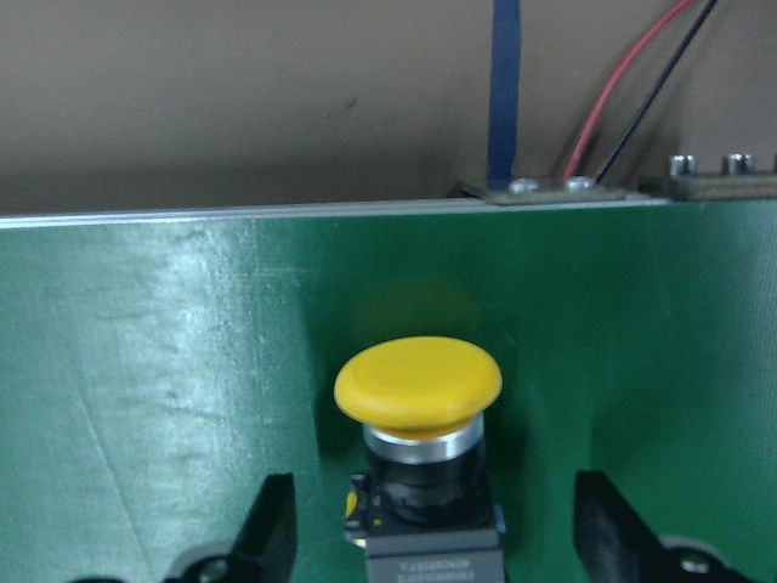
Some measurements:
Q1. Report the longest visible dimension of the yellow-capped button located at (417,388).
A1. Looks like 41 mm.

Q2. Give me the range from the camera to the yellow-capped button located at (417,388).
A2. Close to 133 mm.

